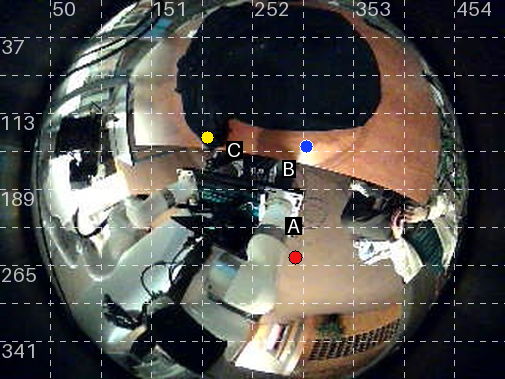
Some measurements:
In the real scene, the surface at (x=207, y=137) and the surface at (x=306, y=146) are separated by 0.284 m, point to point.
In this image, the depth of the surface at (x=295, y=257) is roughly 1.471 m.
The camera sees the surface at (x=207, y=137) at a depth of 0.341 m.
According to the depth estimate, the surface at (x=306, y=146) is 0.258 m from the camera.
